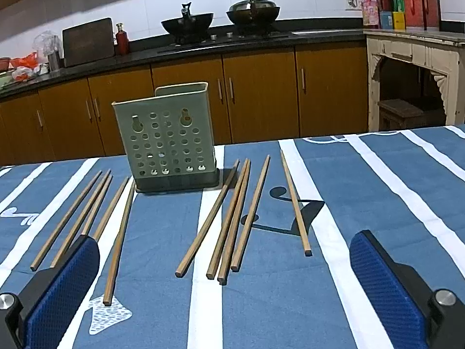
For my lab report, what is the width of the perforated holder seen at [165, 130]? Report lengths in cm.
12.8cm
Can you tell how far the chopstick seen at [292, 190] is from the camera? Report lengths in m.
0.402m
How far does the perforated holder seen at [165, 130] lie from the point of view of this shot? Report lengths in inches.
16.0in
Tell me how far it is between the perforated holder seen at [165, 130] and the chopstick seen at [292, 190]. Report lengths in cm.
19.2cm
